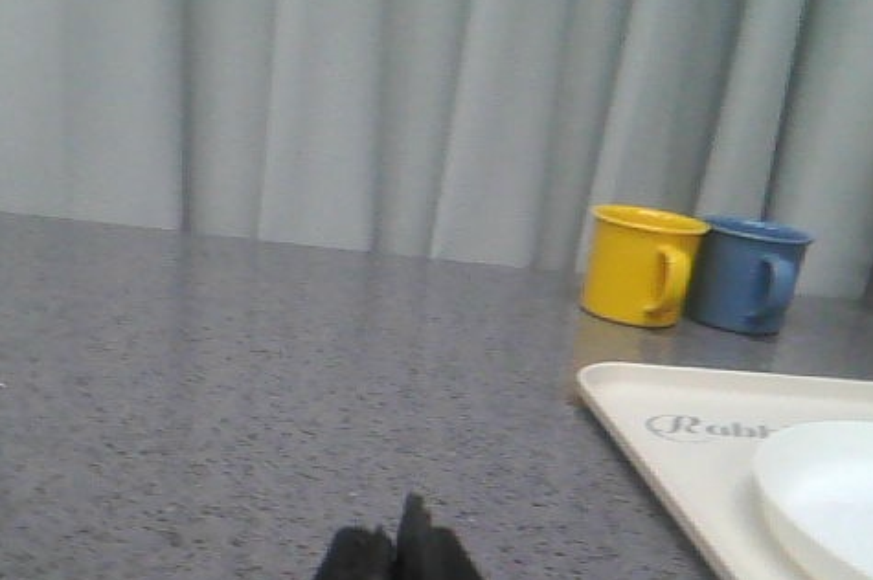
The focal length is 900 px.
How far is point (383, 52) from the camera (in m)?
0.651
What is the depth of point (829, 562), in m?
0.286
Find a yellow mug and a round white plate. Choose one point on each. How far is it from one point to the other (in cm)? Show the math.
Yellow mug: at (644, 246), depth: about 57.1 cm
Round white plate: at (872, 503), depth: about 36.2 cm
Gap in the image plane: about 14.0 cm
Depth gap = 57.1 - 36.2 = 20.9 cm
Distance = sqrt(gap in the image plane^2 + depth gap^2) = sqrt(14.0^2 + 20.9^2) = 25.2 cm
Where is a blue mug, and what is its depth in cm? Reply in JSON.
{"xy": [750, 259], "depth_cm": 58.8}
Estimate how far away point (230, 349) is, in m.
0.458
